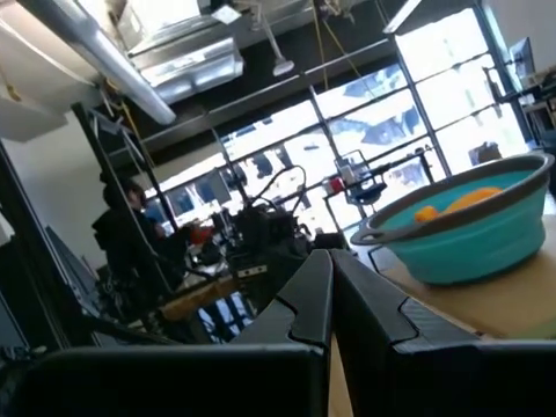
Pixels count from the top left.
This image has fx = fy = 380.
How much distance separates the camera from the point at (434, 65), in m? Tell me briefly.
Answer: I'd say 4.37 metres.
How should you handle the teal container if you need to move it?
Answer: Grip the rim and keep it level
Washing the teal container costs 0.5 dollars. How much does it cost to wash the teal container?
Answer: 0.5 dollars
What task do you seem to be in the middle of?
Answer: You seem to be working with the bowl and the orange items in it, though the exact task isn't clear.
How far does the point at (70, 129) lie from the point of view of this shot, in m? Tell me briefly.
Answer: Roughly 3.85 metres.
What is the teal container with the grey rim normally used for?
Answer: Holding food or other items
